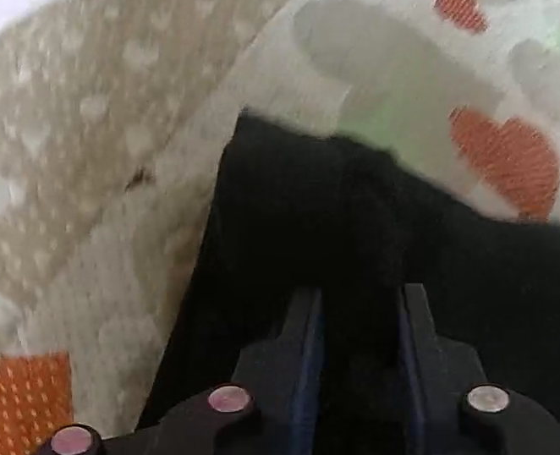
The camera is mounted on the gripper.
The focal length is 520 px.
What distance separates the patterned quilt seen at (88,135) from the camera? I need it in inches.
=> 8.5
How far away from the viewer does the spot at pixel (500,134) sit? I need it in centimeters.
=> 31.6
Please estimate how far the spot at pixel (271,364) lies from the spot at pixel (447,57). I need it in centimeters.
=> 29.6
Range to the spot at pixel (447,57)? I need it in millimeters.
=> 329
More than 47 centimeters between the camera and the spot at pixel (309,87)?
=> no
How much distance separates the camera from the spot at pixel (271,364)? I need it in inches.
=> 3.8
